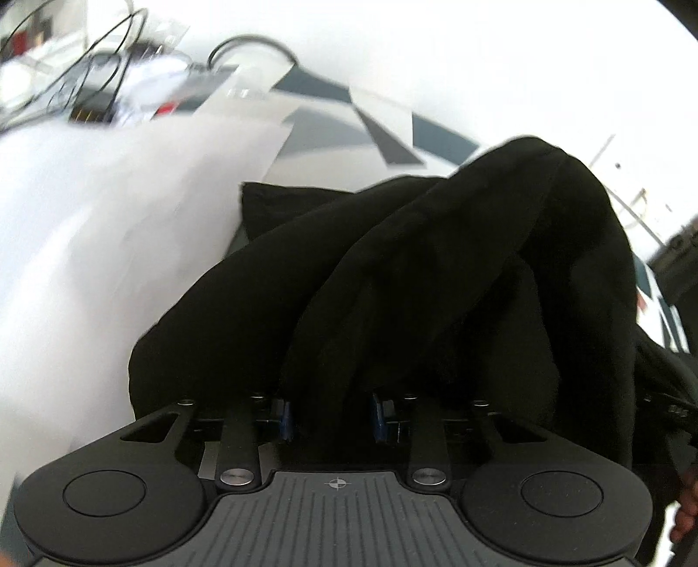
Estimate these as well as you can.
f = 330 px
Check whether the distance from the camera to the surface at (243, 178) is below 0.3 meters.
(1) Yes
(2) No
1
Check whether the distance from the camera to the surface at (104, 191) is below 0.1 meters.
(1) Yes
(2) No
2
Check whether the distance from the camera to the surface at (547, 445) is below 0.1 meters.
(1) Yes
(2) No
1
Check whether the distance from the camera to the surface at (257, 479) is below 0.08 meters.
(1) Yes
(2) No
1
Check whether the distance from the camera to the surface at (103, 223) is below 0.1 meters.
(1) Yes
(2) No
2
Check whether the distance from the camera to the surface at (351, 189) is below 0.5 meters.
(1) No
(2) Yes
2
